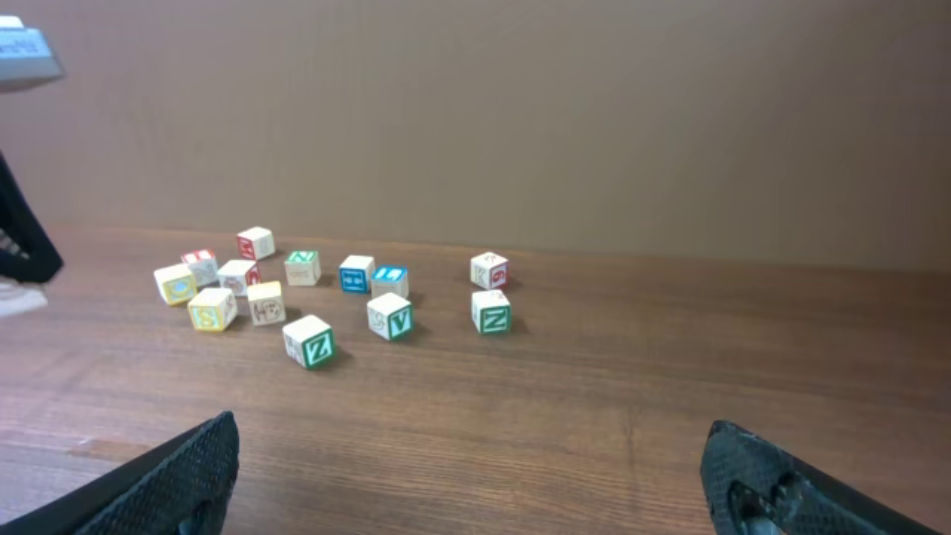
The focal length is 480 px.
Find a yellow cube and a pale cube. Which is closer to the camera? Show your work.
Yellow cube: at (213, 306), depth ≈ 45.0 cm
Pale cube: at (308, 333), depth ≈ 40.5 cm
Compare the depths: 40.5 < 45.0
Answer: pale cube
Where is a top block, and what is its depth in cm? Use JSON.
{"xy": [256, 240], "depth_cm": 59.3}
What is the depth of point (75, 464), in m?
0.319
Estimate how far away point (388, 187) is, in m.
0.627
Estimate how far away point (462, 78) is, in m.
0.555
